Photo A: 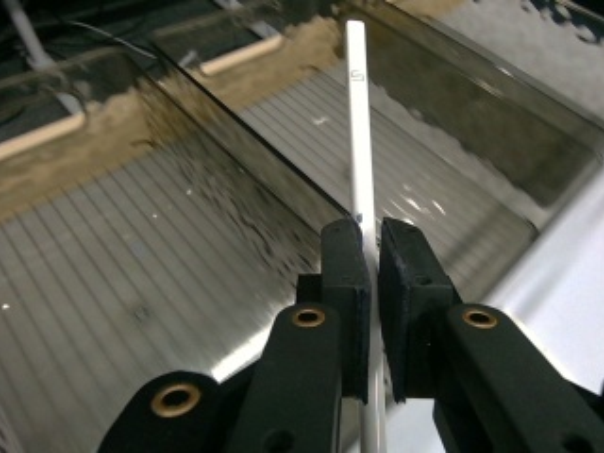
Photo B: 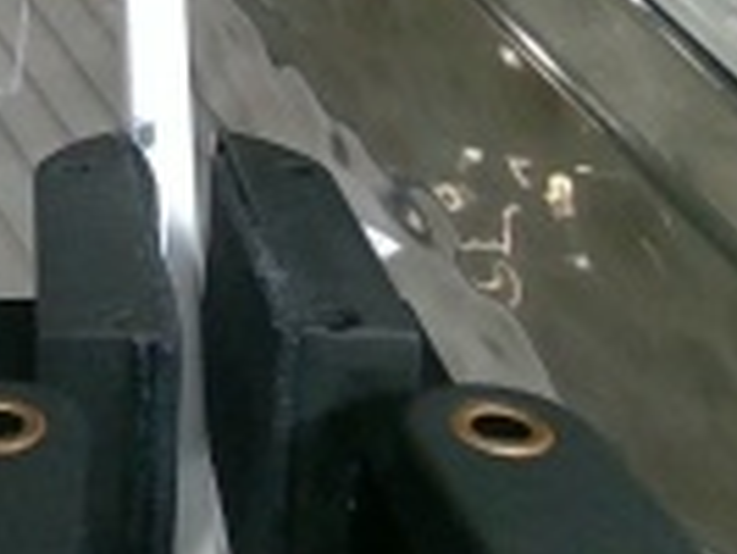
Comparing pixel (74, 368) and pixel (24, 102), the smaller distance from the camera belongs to pixel (74, 368).
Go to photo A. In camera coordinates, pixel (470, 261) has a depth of 273 millimeters.
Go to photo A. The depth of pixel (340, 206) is 197 millimeters.
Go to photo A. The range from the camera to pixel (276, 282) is 258 millimeters.
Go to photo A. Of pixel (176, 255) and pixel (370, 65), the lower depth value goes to pixel (176, 255).
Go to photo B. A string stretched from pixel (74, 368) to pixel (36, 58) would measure 167 millimeters.
